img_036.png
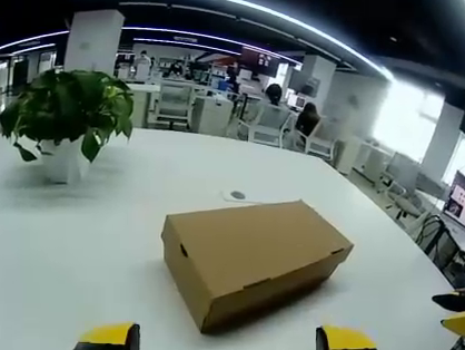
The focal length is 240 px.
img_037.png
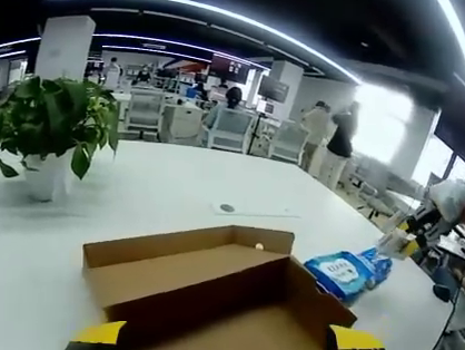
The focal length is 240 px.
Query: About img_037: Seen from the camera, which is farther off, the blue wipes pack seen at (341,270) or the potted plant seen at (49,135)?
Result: blue wipes pack
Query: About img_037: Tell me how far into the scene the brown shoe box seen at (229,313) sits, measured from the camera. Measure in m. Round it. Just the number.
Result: 0.31
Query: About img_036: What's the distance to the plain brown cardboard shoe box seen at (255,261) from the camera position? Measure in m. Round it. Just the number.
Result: 0.28
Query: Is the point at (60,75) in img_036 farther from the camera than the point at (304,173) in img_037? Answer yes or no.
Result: no
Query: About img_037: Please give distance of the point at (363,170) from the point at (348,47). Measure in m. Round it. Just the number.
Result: 2.40
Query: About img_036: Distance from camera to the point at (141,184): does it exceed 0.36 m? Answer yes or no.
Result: yes
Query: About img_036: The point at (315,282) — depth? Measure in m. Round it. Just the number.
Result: 0.37
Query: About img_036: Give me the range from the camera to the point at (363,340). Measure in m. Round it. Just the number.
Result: 0.07
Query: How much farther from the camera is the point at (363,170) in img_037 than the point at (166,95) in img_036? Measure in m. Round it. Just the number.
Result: 0.85
